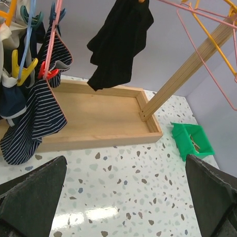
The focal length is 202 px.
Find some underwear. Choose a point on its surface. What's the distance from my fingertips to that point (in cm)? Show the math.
Where the fingertips would meet: at (126, 159), depth ≈ 14.8 cm
Underwear: at (118, 44), depth ≈ 46.8 cm
Forward = object depth - fingertip depth = 46.8 - 14.8 = 32.0 cm
Right of the fingertips ≈ -3.5 cm
Down from the fingertips ≈ -21.3 cm
Straight-line distance = sqrt(forward^2 + right^2 + down^2) = sqrt(32.0^2 + (-3.5)^2 + (-21.3)^2) = 38.6 cm
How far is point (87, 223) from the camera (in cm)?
51.3
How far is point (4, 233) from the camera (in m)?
0.076
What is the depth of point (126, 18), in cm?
43.3
